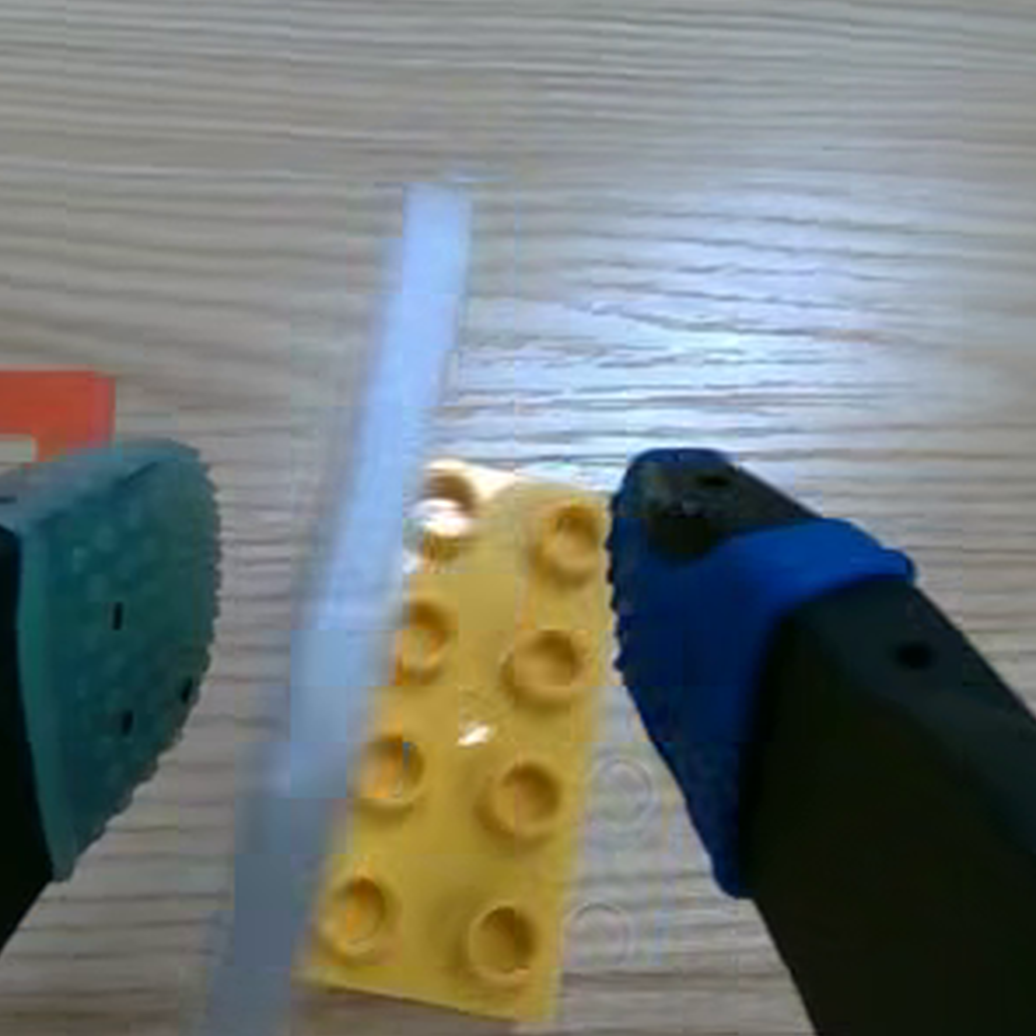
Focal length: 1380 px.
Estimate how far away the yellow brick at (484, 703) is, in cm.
16.8
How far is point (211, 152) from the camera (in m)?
0.226
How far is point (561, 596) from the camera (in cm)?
17.6
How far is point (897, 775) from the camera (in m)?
0.076
